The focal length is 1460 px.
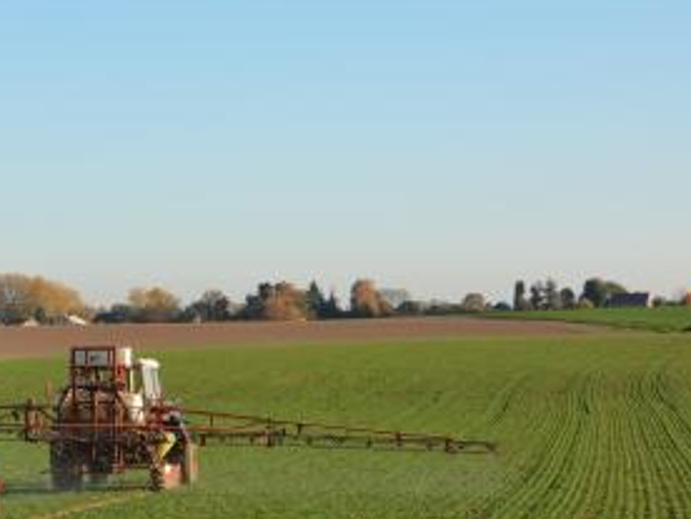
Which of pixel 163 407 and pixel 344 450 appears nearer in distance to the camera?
pixel 163 407

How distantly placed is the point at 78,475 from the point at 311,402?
98.0 feet

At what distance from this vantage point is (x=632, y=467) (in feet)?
121

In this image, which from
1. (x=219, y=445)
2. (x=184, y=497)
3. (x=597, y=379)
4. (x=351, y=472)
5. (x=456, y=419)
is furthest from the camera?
(x=597, y=379)

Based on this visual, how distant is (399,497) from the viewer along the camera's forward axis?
2994 cm

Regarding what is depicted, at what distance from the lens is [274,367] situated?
7541 cm

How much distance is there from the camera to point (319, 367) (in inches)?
2955

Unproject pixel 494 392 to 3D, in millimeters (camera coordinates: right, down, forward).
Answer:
(6234, 5621, 62489)

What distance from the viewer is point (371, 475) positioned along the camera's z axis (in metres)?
34.5

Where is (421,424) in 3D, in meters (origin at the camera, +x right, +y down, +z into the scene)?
(2.55, 5.57, 49.52)

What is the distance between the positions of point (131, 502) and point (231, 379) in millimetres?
40980

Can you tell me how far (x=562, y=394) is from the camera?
61954mm

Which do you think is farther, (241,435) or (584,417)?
(584,417)

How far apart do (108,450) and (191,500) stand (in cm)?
212

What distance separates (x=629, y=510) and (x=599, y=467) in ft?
28.5

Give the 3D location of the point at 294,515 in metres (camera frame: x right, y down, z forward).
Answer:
(-0.94, 4.72, 26.87)

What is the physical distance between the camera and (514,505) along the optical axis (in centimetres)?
2868

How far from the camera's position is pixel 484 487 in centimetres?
3182

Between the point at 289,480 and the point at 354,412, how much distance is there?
21.6 meters

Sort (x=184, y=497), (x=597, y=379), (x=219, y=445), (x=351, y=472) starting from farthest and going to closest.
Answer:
(x=597, y=379) > (x=219, y=445) > (x=351, y=472) > (x=184, y=497)

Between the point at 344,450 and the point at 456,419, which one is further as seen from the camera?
the point at 456,419

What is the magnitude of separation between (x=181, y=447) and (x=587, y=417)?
24.8m

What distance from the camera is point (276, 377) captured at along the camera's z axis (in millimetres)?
70095
